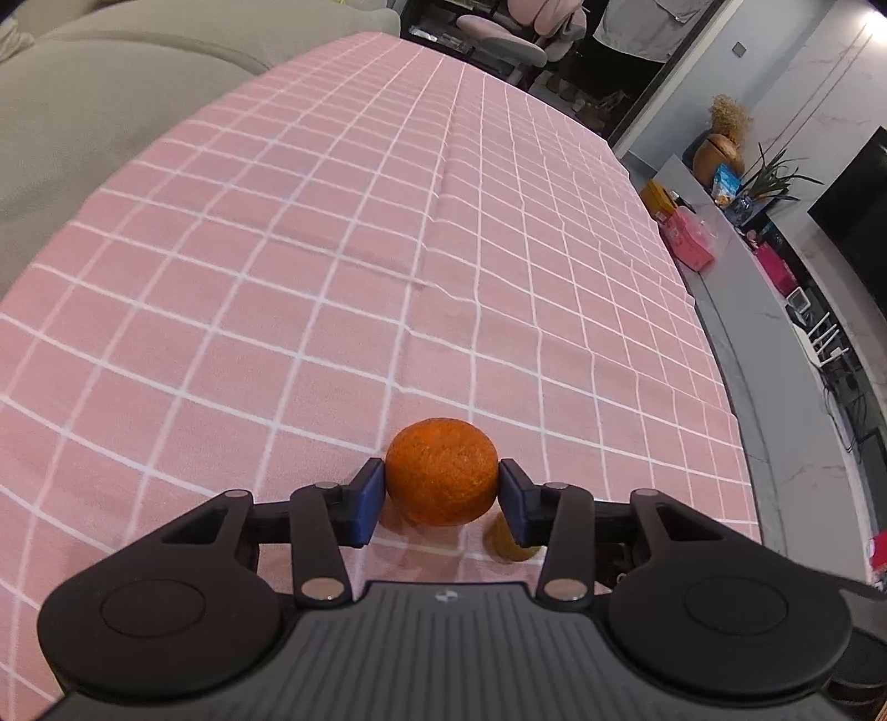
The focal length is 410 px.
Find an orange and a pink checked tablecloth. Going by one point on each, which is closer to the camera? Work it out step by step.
Orange: at (441, 477), depth ≈ 13.6 cm
Pink checked tablecloth: at (332, 249), depth ≈ 24.1 cm
Comparison: 13.6 < 24.1
Closer: orange
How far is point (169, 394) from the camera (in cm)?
15.4
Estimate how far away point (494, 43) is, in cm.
147.8
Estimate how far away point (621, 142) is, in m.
2.377
